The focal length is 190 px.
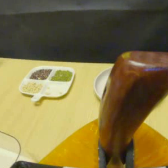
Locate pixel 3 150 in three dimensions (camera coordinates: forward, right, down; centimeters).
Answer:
(36.9, -18.9, 18.4)

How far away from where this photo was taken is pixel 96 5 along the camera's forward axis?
2.047ft

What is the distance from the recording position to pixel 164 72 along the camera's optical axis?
63 mm

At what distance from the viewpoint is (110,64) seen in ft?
2.09

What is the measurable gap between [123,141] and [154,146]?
0.02 m

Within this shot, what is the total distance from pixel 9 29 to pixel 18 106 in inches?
17.75

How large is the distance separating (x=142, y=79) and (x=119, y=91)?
12 millimetres

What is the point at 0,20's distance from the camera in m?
0.73

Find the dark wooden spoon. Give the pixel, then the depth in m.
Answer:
(134, 97), 0.072 m

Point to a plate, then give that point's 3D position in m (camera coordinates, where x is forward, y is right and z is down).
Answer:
(99, 84), at (0.520, 0.045, 0.002)

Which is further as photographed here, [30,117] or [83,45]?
[83,45]

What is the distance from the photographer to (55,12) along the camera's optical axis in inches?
26.28

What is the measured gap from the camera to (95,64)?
64.8 cm

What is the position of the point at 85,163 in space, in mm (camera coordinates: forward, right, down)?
(96, -1, 52)

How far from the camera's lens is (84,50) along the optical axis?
747 millimetres

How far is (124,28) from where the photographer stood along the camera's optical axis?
2.149 feet

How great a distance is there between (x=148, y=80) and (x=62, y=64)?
0.62 meters

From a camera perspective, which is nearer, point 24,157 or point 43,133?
point 24,157
